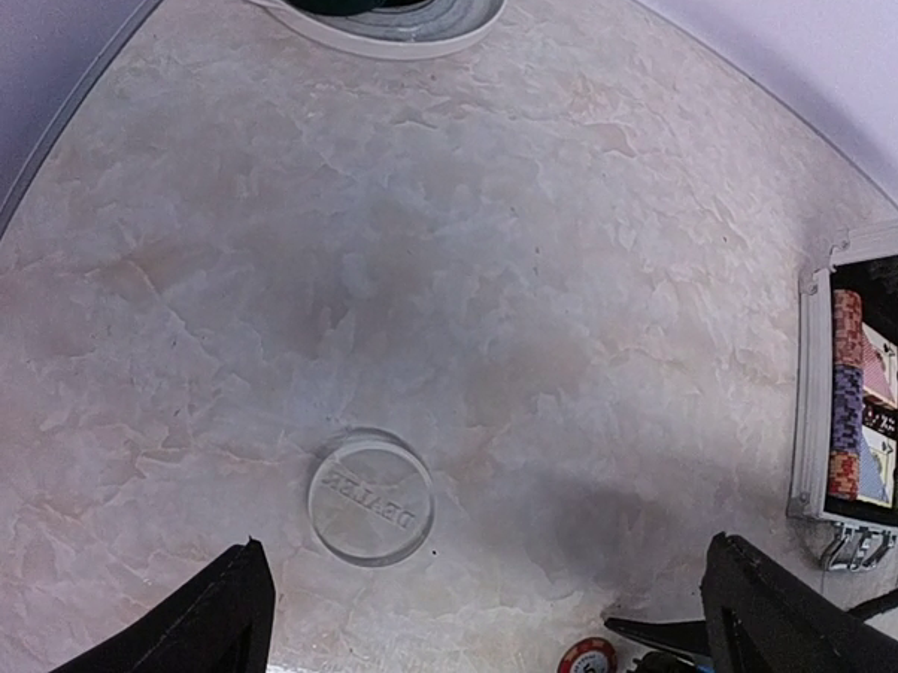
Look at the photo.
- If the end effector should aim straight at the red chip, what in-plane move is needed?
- right by 69 mm; down by 201 mm
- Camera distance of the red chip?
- 259 mm
